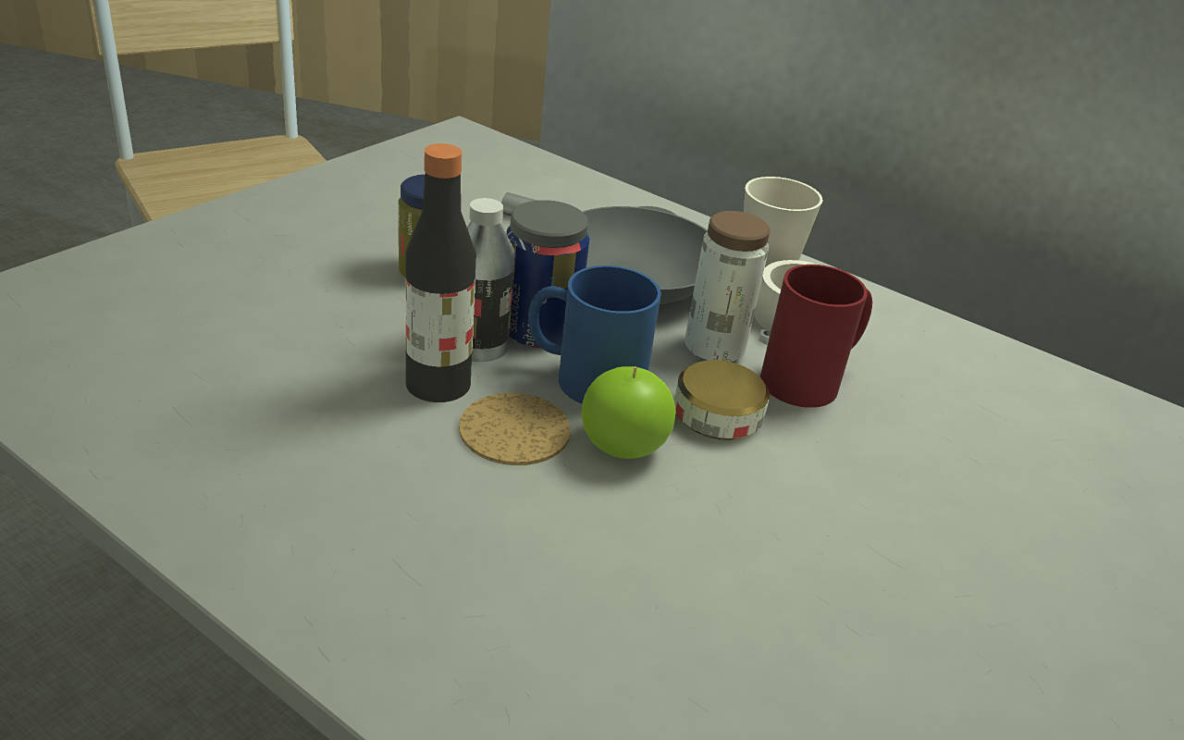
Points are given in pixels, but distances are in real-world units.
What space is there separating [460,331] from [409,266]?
0.073 meters

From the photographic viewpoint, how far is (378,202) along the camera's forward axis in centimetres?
124.2

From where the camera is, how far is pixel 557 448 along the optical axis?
0.884m

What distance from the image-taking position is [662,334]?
106.1cm

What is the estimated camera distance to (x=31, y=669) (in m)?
1.714

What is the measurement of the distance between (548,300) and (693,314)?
0.146 meters

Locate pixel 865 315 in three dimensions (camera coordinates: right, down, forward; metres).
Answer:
(0.270, -0.053, 1.005)

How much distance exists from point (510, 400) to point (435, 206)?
0.198 m

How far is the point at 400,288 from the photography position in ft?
3.552

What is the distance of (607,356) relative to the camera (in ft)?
2.988

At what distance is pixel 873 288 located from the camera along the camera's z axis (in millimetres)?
1191

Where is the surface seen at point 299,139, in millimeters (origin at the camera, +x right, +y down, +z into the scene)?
(-713, -562, 2480)

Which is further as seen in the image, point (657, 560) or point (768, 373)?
point (768, 373)

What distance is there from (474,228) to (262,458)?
0.897 feet

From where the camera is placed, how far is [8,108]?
11.666 ft

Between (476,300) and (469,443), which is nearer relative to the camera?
(469,443)

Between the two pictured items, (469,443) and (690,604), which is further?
(469,443)
